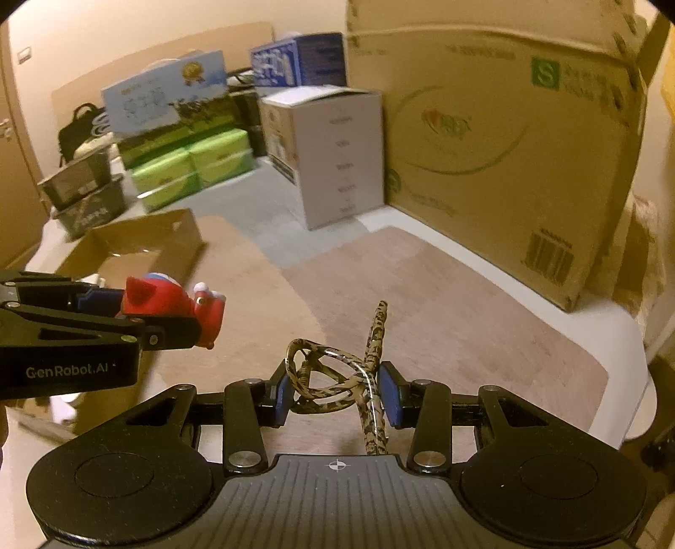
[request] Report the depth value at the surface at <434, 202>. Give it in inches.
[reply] 15.7 in
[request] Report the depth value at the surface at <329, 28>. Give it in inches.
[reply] 43.5 in
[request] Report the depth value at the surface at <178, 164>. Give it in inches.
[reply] 21.7 in
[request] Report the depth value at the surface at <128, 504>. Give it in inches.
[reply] 1.4 in
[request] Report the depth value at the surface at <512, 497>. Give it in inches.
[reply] 1.6 in
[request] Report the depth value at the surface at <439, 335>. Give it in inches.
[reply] 11.6 in
